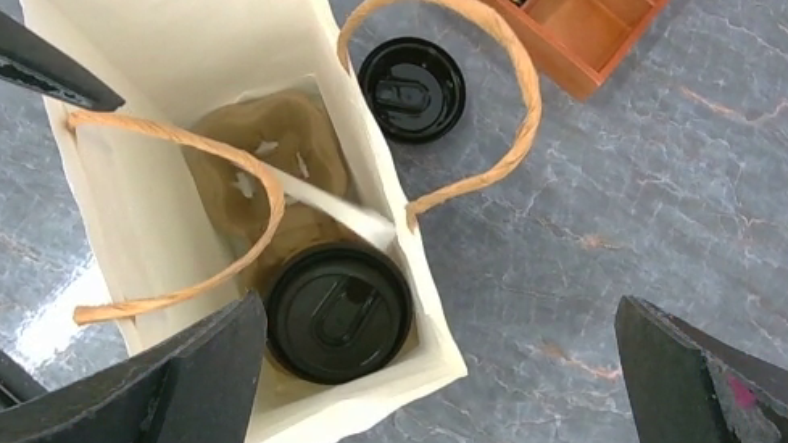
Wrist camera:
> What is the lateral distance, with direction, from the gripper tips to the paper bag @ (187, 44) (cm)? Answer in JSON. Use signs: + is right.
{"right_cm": -13.9}
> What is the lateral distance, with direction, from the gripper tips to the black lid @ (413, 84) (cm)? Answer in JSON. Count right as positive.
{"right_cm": -2.5}
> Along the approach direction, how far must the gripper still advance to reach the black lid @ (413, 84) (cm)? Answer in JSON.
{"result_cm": 35.3}
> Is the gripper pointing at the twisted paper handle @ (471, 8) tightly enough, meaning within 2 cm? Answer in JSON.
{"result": false}
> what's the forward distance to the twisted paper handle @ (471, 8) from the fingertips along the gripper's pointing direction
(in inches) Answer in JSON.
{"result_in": 3.1}
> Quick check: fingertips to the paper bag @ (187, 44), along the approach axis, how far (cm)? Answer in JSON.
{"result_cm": 21.8}
